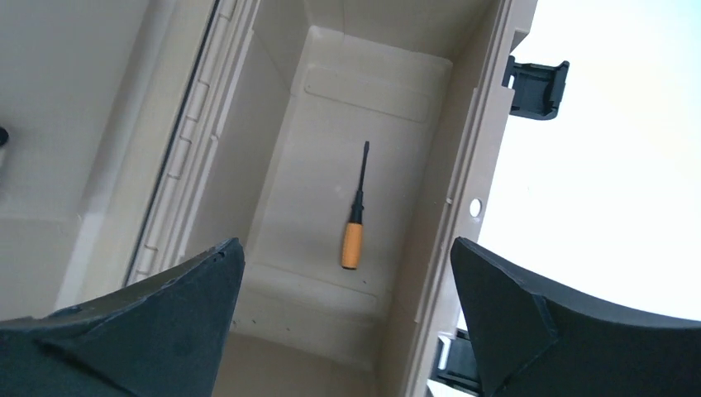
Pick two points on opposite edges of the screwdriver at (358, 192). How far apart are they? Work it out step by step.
Physical span ≈ 16.1 cm
Edges: (349, 269), (365, 142)
Apparent span = √((365 - 349)² + (269 - 142)²) = 128 px
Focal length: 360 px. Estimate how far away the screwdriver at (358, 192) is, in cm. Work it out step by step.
Distance = focal length × physical span / apparent span = 360 × 16.1 / 128 = 45.3 cm
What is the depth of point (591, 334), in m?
0.06
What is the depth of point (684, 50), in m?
0.47
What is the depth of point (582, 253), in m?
0.45
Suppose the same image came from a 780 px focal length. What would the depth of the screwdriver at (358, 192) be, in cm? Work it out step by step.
Distance = focal length × physical span / apparent span = 780 × 16.1 / 128 = 98.1 cm
